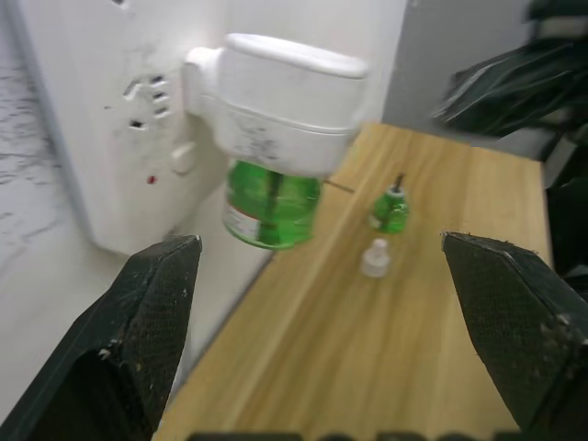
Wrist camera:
<question>Find the distance between the small rounded white plug-in heater near 284,100 and the camera. No need to be exact.</question>
<answer>12 cm</answer>
<question>Find the distance between the surface at 170,341 and the camera. No need to be exact.</question>
<answer>8 cm</answer>
<question>Find the distance between the surface at 312,113 and the camera. No need to be exact.</question>
<answer>12 cm</answer>
<question>Find the distance between the surface at 82,321 and the camera. No need to be exact.</question>
<answer>6 cm</answer>
<question>Find the distance between the surface at 303,349 and the camera. No need to be exact.</question>
<answer>31 cm</answer>
<question>Find the distance between the surface at 358,413 and the camera. No need to be exact.</question>
<answer>27 cm</answer>
<question>Quick one: depth of the surface at 323,131? No need to be exact.</question>
<answer>12 cm</answer>
<question>The surface at 503,78 is less than 6 cm from camera, true? Answer yes or no.</question>
<answer>No</answer>
